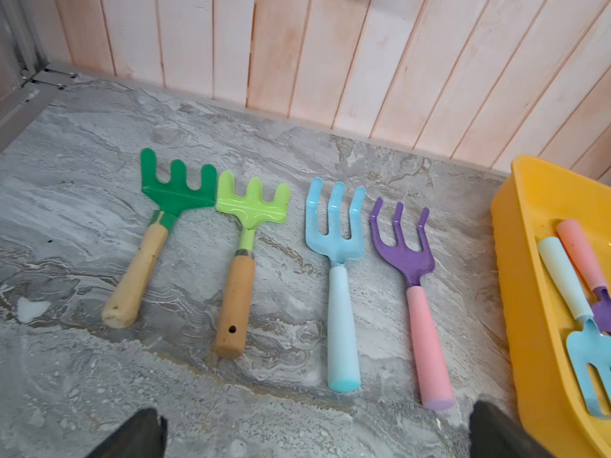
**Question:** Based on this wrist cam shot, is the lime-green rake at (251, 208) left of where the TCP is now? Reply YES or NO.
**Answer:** YES

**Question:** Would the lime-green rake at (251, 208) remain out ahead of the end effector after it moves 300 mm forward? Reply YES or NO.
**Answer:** NO

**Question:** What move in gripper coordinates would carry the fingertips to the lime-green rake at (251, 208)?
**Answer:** 65 mm left, 37 mm down, 242 mm forward

